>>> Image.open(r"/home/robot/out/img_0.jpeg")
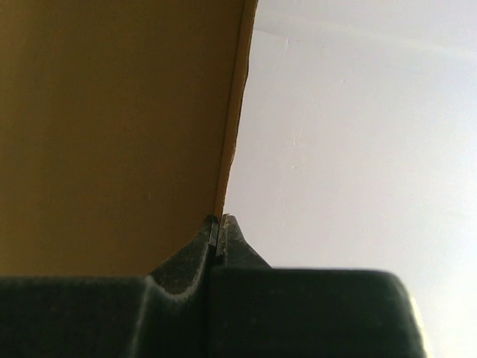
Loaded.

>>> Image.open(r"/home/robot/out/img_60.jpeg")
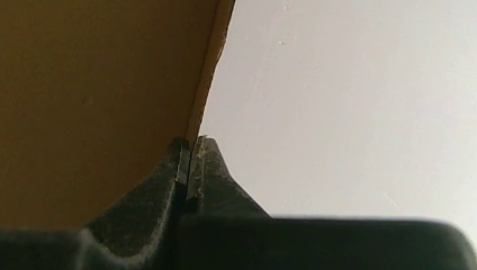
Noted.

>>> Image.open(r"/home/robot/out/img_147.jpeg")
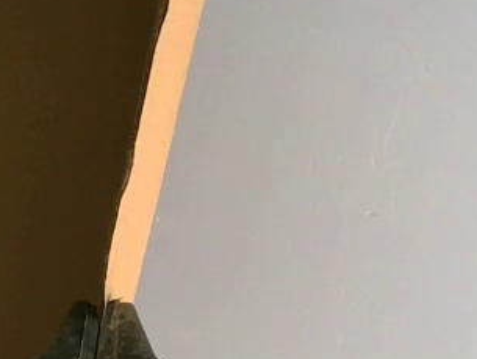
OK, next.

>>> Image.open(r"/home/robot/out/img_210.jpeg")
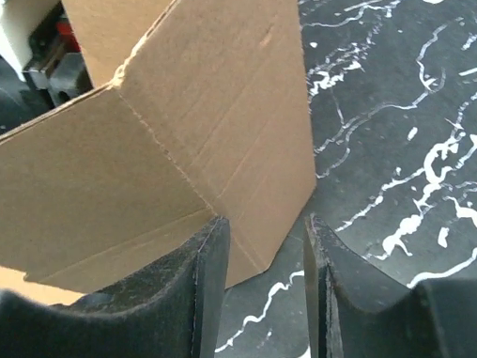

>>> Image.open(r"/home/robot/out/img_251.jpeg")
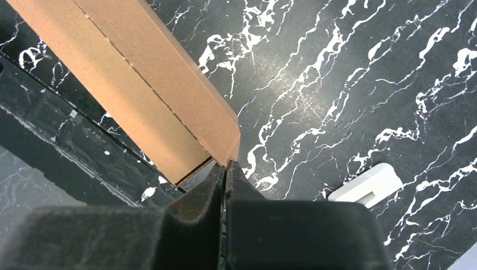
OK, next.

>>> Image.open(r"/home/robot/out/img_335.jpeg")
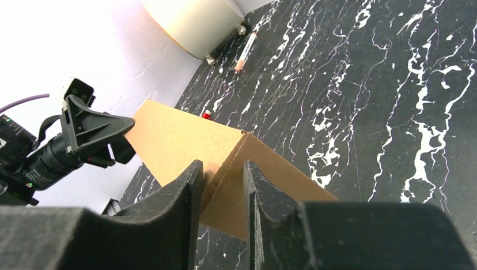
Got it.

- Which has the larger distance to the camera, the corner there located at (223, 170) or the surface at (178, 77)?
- The surface at (178, 77) is deeper.
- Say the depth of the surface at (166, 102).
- Around 840 millimetres.
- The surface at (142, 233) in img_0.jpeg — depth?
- 190 millimetres.
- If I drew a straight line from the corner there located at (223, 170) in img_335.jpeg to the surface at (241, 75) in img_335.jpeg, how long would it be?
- They're about 482 millimetres apart.
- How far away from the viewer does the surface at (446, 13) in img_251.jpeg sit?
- Close to 335 millimetres.
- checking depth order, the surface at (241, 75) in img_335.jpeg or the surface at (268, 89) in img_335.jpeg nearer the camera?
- Looks like the surface at (268, 89) in img_335.jpeg.
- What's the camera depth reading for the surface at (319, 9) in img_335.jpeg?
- I'd say 507 millimetres.
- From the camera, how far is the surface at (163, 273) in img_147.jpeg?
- Maybe 555 millimetres.
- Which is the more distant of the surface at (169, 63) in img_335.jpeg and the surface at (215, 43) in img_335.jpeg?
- The surface at (169, 63) in img_335.jpeg, by depth.
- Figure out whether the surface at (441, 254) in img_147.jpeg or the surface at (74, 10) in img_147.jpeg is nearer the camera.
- The closer one is the surface at (74, 10) in img_147.jpeg.
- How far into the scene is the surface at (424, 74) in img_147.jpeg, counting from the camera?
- The surface at (424, 74) in img_147.jpeg sits about 542 millimetres away.
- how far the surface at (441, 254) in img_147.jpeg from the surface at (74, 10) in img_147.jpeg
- My estimate is 423 millimetres.
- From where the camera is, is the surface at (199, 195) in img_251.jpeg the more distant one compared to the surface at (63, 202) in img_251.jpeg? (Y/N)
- N.
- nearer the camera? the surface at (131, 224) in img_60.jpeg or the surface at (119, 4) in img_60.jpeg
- The surface at (131, 224) in img_60.jpeg is the nearer one.
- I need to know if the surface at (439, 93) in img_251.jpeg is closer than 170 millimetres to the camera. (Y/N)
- N.
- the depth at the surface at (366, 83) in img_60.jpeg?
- Close to 597 millimetres.
